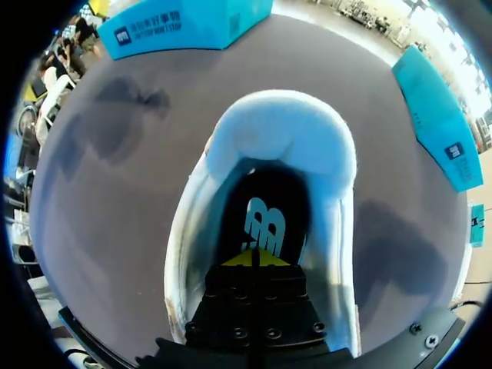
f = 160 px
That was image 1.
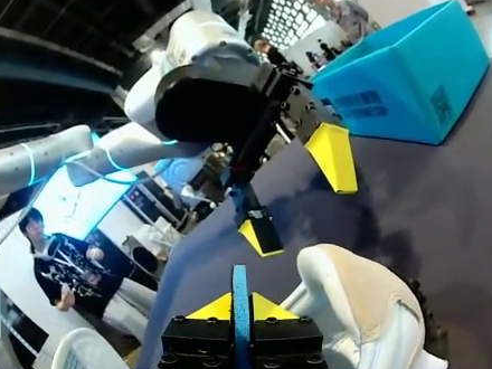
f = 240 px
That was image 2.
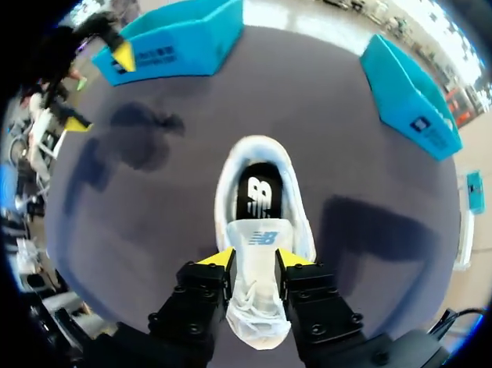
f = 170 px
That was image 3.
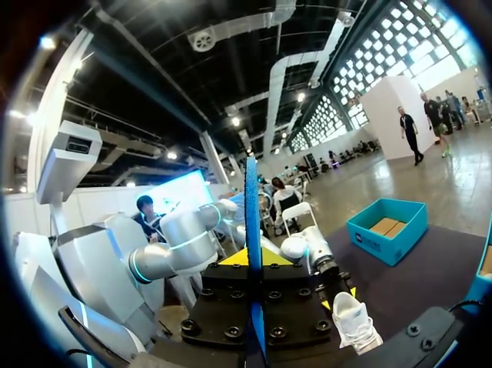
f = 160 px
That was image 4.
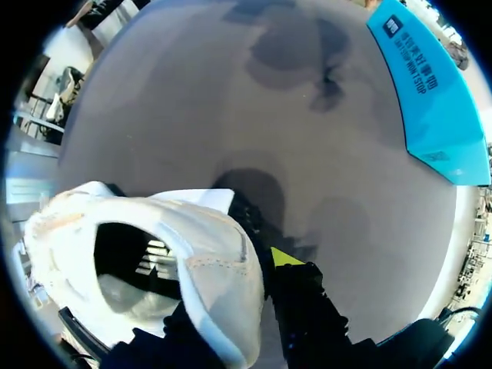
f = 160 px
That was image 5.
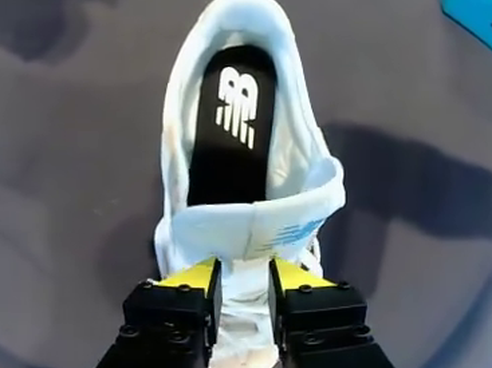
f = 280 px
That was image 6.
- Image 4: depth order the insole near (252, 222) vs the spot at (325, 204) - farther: The spot at (325, 204).
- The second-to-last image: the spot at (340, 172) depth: 15.0 cm.
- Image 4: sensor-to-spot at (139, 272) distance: 35.7 cm.
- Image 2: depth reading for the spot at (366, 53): 53.5 cm.
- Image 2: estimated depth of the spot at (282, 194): 50.8 cm.
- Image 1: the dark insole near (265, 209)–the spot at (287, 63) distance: 23.5 cm.
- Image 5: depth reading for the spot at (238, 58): 14.6 cm.
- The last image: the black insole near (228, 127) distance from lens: 20.0 cm.
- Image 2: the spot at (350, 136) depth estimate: 46.6 cm.
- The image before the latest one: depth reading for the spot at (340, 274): 15.0 cm.
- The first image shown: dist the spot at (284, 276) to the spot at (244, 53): 29.1 cm.
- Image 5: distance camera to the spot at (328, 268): 14.9 cm.
